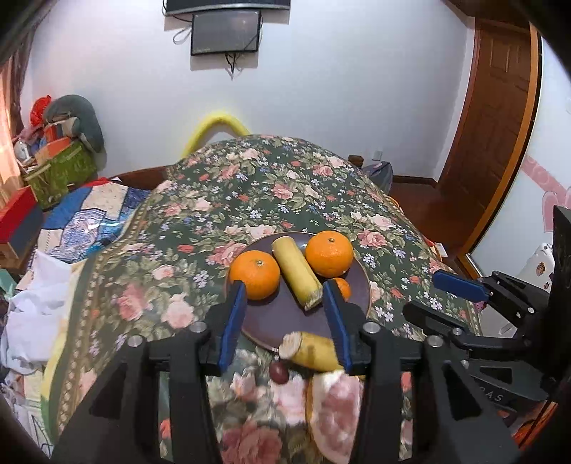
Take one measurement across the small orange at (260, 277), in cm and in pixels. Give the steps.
Real span ~ 6.2 cm
Edges: (236, 257), (275, 290)
Span in the image = sqrt((275 - 236)**2 + (290 - 257)**2) = 51 px
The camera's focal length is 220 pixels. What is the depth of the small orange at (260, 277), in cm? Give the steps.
Depth = focal length * real span / span in the image = 220 * 6.2 / 51 = 26.7 cm
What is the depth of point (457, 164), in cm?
158.3
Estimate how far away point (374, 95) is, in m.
1.308
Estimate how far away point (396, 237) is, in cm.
40.1
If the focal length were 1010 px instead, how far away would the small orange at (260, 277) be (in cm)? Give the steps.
Depth = focal length * real span / span in the image = 1010 * 6.2 / 51 = 122.8 cm
